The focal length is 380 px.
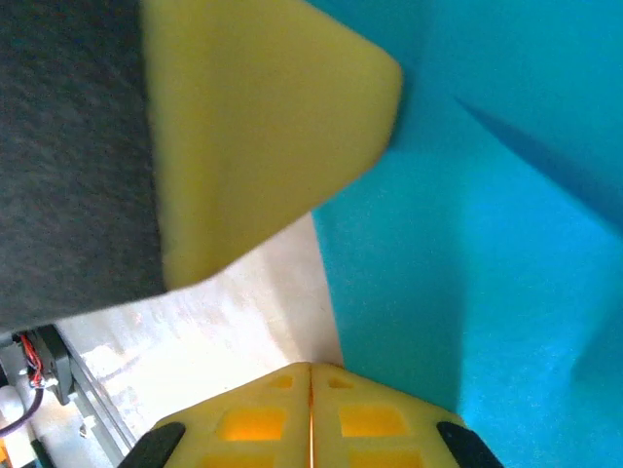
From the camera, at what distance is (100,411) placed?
26.6cm

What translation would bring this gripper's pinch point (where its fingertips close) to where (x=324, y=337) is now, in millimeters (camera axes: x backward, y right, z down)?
(5, 2, -12)

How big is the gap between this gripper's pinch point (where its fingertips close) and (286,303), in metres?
0.020

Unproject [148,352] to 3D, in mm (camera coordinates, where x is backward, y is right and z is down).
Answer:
(-168, -72, 50)

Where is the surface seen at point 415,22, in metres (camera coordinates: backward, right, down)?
(-0.055, 0.015, -0.031)

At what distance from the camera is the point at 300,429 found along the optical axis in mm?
63

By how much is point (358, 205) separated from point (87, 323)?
8.46 inches

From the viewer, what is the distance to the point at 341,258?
78 mm

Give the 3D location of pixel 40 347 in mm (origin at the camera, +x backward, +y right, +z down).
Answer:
(-301, -215, 87)

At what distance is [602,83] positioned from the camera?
0.043 meters

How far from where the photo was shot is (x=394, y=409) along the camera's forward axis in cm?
7.0

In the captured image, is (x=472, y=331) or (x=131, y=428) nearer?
(x=472, y=331)

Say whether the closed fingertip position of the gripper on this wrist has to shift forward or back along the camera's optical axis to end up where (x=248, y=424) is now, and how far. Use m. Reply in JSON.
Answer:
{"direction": "back", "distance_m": 0.021}

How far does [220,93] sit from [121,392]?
23.2 cm

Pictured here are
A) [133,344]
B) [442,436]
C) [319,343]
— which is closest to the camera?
[442,436]

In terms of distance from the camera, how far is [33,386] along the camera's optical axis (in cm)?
34.3

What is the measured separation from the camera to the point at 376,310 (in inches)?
2.98

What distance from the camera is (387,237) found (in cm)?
6.9

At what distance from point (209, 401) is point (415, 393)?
4.0cm

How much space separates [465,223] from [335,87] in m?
0.029

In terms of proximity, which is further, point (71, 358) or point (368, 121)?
point (71, 358)

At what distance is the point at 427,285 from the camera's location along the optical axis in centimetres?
6.6

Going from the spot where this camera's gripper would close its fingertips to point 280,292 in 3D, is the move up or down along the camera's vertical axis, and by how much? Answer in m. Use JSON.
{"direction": "up", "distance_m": 0.022}

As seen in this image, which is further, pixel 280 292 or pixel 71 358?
pixel 71 358

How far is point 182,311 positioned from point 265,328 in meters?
0.045

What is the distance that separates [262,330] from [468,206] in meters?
0.066

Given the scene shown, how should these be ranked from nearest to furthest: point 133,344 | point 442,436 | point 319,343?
point 442,436
point 319,343
point 133,344
